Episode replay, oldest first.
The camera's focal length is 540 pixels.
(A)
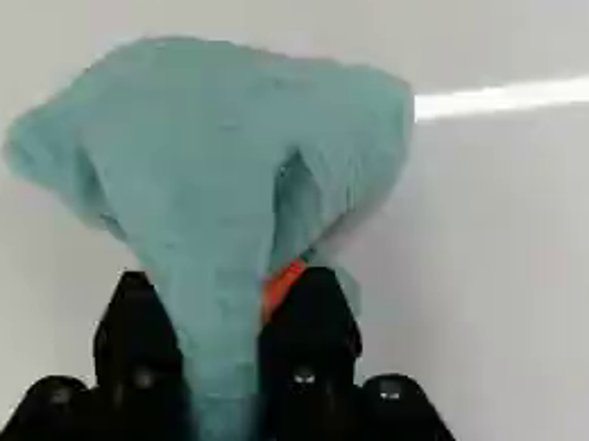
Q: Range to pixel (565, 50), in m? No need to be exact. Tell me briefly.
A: Roughly 0.30 meters from the viewpoint.
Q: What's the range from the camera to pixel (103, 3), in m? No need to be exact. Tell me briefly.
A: That's 0.29 meters.
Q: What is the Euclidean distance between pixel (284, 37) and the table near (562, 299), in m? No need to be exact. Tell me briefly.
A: Looks like 0.18 meters.
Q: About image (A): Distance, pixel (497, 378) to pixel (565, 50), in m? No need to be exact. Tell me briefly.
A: They're about 0.17 meters apart.
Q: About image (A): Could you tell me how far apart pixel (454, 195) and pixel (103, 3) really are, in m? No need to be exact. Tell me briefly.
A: approx 0.21 meters
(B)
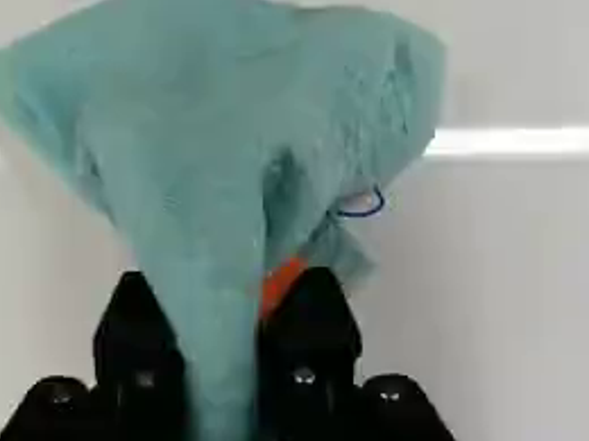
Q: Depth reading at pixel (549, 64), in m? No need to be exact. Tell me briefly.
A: It's 0.25 meters away.
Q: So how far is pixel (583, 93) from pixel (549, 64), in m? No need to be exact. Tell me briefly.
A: About 0.02 meters.
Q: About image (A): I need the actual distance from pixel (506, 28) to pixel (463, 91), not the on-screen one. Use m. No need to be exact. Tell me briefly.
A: Approximately 0.05 meters.
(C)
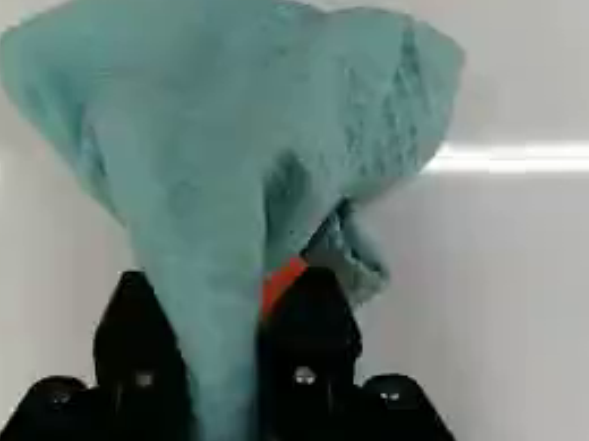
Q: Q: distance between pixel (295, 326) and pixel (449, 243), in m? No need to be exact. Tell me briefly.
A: Just about 0.11 meters.
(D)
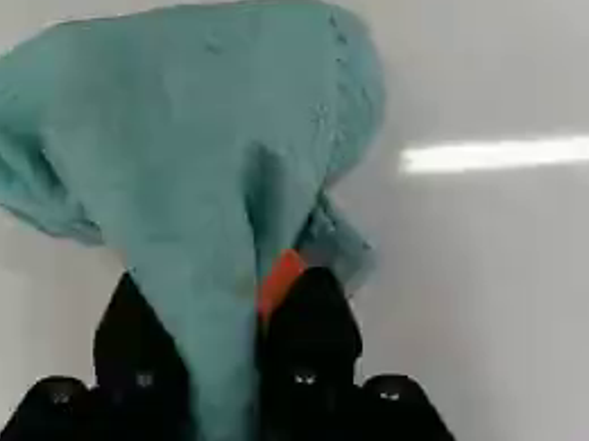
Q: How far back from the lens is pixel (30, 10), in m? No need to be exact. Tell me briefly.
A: Estimated at 0.23 meters.
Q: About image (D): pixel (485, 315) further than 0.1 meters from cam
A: yes
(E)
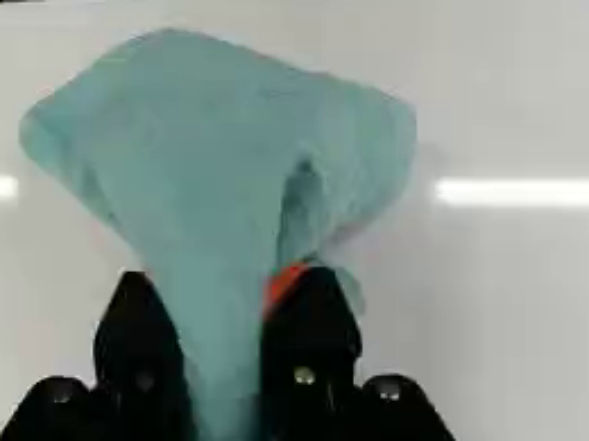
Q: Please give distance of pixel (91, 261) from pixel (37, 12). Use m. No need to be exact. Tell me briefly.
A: Just about 0.16 meters.
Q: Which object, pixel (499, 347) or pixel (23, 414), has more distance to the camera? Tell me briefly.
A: Pixel (499, 347) lies farther out.
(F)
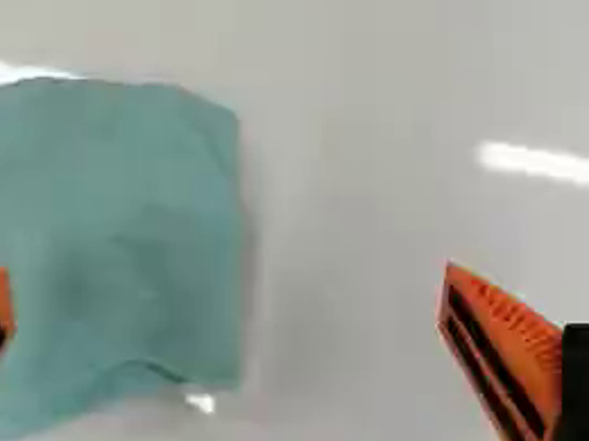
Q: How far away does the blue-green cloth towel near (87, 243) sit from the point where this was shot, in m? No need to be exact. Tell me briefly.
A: Somewhere near 0.24 meters.
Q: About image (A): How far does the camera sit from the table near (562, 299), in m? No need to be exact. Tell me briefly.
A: Its depth is about 0.26 meters.
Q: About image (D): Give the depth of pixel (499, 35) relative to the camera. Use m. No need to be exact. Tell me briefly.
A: The depth is 0.25 meters.
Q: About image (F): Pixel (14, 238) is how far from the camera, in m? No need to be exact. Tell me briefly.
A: It's roughly 0.24 meters from the lens.
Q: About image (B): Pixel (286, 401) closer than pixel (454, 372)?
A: yes
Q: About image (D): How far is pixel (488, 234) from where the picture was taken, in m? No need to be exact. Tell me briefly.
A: Approximately 0.22 meters.
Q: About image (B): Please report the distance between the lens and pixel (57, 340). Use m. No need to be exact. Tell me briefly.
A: It's 0.20 meters away.
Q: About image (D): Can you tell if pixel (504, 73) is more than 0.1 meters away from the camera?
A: yes
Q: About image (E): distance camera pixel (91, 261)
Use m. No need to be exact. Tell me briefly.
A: Approximately 0.26 meters.
